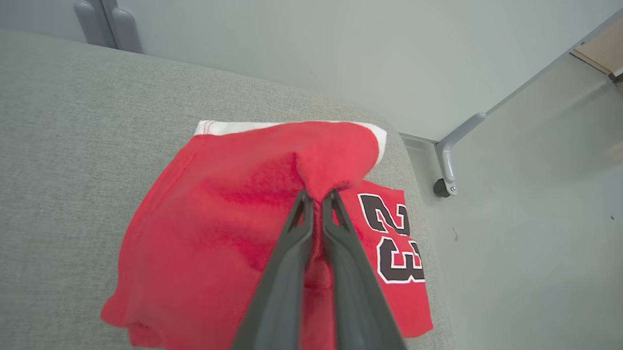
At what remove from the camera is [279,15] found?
496mm

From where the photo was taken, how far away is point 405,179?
0.332 m

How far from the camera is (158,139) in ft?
0.743

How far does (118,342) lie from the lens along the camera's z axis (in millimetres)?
154

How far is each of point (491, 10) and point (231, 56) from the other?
0.574 metres

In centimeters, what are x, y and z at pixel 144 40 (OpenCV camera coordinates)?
(-37.3, -30.2, 53.2)

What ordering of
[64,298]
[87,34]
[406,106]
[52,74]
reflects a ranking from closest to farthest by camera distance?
[64,298], [52,74], [87,34], [406,106]

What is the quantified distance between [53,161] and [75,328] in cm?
12.8

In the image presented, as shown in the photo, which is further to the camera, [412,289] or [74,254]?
[412,289]

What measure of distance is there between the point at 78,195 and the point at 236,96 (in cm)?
17.8

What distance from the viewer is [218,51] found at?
56.3 cm

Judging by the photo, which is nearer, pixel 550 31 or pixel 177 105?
pixel 177 105

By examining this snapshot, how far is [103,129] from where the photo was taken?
0.212 meters

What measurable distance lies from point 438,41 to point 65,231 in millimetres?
701

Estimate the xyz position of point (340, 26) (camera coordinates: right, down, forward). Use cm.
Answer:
(6.2, -31.9, 52.0)

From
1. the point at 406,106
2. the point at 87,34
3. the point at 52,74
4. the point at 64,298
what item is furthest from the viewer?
the point at 406,106

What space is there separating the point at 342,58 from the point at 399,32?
0.137 meters

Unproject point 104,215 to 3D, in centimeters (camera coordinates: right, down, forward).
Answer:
(-15.9, 3.1, 18.3)

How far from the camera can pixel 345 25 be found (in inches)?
20.42

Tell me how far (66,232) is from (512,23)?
0.803 meters

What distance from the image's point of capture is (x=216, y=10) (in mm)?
484

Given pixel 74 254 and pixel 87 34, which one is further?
pixel 87 34

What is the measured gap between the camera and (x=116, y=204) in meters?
0.189
